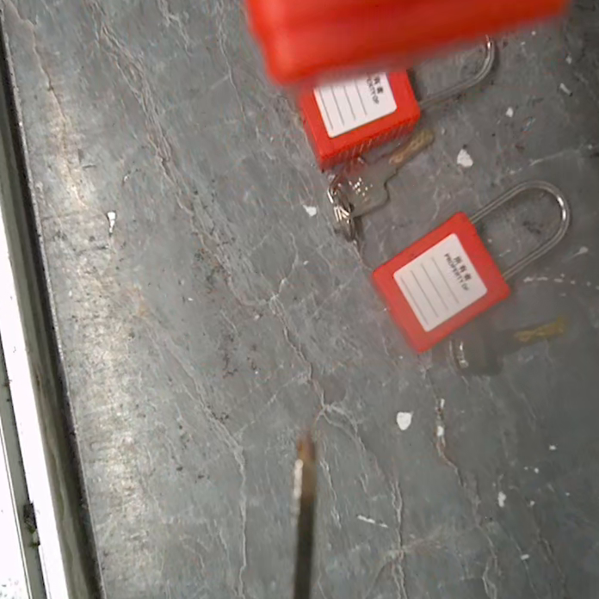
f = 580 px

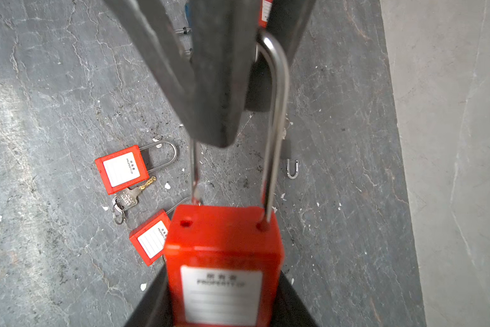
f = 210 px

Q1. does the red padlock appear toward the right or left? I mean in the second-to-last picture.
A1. Right.

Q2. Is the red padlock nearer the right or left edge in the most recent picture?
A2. Left.

